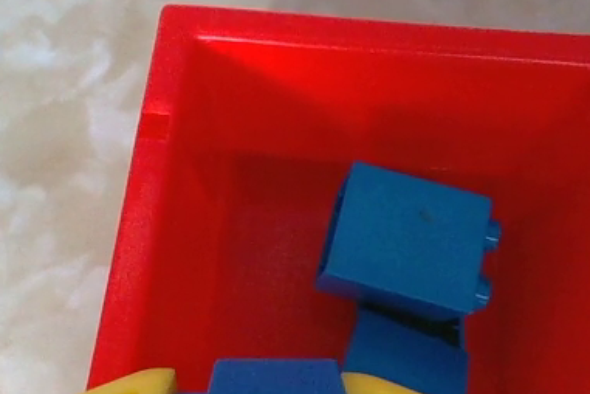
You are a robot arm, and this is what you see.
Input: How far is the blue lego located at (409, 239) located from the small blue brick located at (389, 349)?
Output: 30 millimetres.
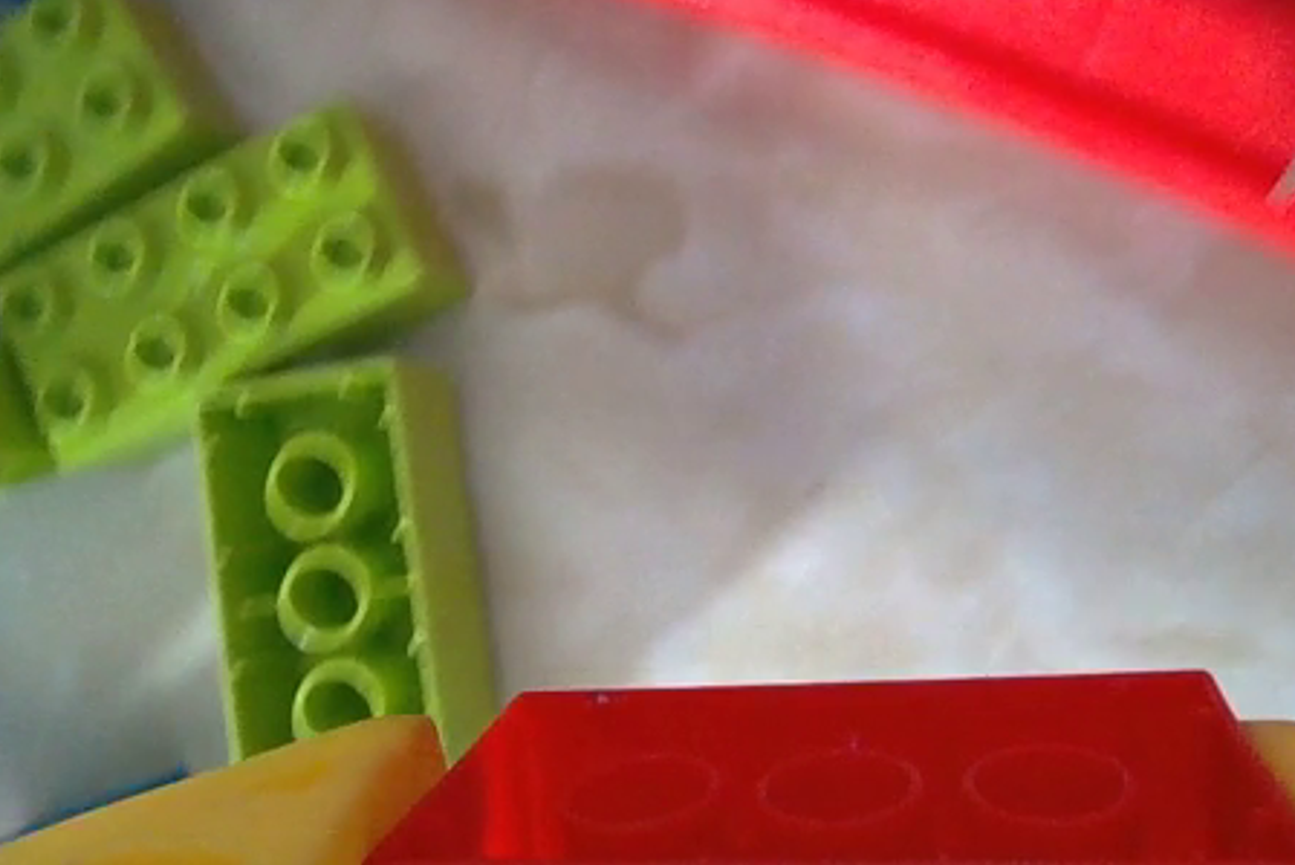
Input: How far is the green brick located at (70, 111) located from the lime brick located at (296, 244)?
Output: 43 millimetres.
